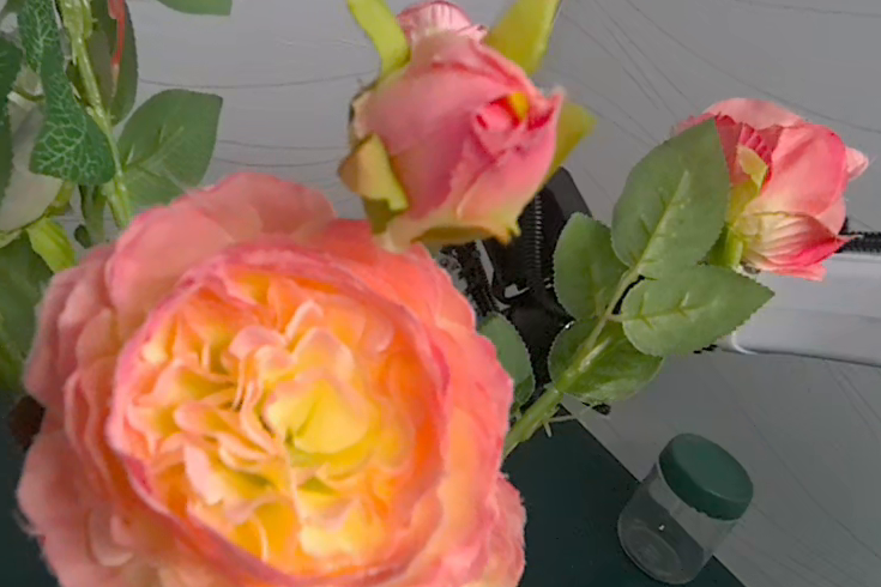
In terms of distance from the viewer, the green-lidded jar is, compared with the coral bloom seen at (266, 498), farther.
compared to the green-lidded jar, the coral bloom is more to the left in this shot.
